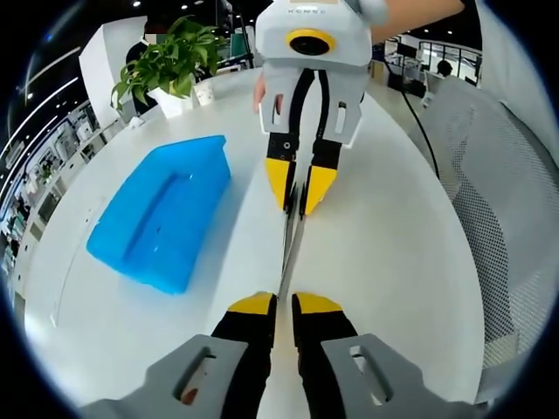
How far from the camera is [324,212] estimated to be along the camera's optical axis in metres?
0.170

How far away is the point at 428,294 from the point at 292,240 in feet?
0.427

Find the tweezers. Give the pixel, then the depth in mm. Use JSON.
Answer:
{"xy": [288, 243], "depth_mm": 153}

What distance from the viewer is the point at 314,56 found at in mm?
88

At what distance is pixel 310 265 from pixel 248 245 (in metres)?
0.055

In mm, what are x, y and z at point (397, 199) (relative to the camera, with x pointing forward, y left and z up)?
(171, -125, 11)

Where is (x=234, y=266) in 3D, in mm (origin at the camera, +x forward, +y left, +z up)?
(142, 39, -46)

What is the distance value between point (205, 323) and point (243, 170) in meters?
0.177

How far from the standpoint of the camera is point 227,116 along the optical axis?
1.231 ft

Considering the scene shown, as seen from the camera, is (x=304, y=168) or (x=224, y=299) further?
(x=304, y=168)

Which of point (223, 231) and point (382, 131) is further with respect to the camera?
point (382, 131)

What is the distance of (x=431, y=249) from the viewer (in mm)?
129

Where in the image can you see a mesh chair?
[499, 218]

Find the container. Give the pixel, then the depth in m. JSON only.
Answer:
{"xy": [161, 218], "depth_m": 0.182}

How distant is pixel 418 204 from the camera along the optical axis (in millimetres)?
164

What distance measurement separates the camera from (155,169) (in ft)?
0.678

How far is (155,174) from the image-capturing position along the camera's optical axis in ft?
0.675

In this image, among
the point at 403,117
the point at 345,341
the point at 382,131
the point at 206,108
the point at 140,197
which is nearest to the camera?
the point at 345,341

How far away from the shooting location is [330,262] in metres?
0.138

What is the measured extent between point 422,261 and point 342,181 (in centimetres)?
12.0
